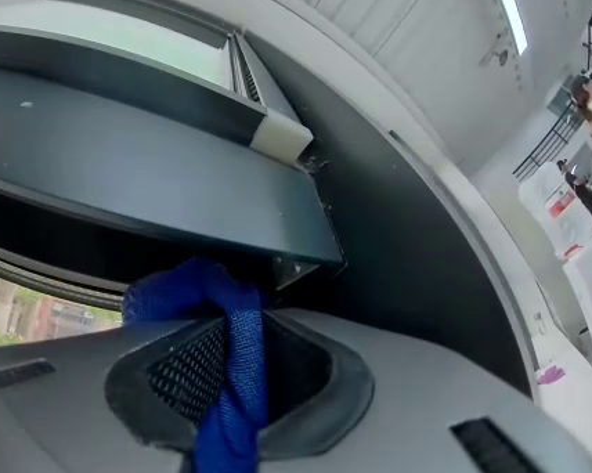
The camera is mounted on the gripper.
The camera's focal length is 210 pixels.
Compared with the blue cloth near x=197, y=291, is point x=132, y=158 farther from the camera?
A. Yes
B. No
B. No
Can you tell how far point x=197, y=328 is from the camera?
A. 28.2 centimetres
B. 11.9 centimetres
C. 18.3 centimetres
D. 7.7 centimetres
D. 7.7 centimetres
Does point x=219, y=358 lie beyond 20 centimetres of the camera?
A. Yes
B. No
B. No
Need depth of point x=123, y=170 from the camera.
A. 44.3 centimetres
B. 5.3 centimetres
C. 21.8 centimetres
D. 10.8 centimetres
B. 5.3 centimetres
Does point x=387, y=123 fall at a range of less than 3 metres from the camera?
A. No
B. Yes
B. Yes
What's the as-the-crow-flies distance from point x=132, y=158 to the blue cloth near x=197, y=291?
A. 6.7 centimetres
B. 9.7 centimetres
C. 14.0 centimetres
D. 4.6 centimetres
A. 6.7 centimetres
